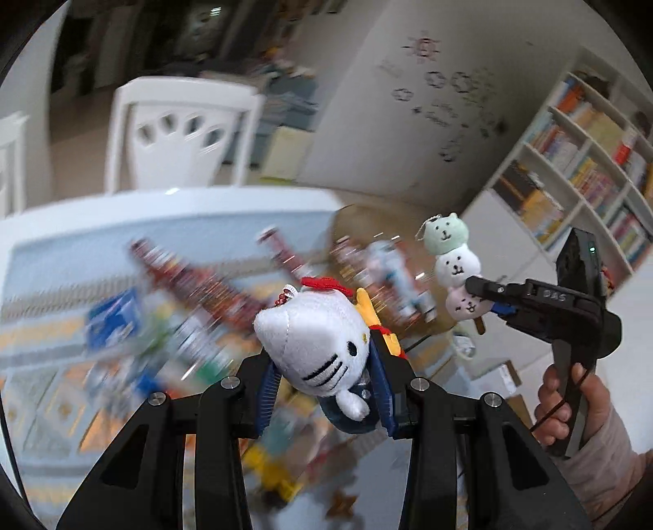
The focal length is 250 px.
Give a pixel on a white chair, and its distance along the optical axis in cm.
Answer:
(180,135), 46.1 cm

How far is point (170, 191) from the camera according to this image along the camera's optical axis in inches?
14.75

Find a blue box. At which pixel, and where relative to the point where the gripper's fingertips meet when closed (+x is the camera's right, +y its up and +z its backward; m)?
[116,316], offset (-0.200, -0.008, -0.049)

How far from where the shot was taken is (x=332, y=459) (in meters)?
0.222

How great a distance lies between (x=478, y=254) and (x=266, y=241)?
138.3cm

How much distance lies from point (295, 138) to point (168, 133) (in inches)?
55.79

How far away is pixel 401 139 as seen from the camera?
2.082 metres

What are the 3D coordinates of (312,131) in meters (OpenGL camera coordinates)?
(-0.086, 1.111, -1.762)

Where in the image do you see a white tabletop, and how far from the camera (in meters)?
(172, 204), 0.356 meters

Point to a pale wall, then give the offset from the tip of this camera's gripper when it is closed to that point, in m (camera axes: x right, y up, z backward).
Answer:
[408, 122], offset (0.792, 1.428, -1.820)

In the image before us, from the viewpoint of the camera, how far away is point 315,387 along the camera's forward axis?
9.1 cm

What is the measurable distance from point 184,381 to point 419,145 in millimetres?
2714

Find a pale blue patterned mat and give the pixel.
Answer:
(49, 261)

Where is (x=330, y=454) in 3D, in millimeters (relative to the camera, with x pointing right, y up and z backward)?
(7, -202, -225)

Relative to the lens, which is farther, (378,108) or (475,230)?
(378,108)

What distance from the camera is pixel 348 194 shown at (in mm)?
2358

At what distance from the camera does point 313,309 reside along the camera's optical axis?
3.75 inches

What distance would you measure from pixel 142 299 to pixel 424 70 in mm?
2424

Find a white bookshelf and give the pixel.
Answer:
(580, 163)

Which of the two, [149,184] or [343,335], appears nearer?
[343,335]

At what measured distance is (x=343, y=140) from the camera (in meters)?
1.903

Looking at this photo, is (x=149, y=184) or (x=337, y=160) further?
(x=337, y=160)

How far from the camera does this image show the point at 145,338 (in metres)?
0.190
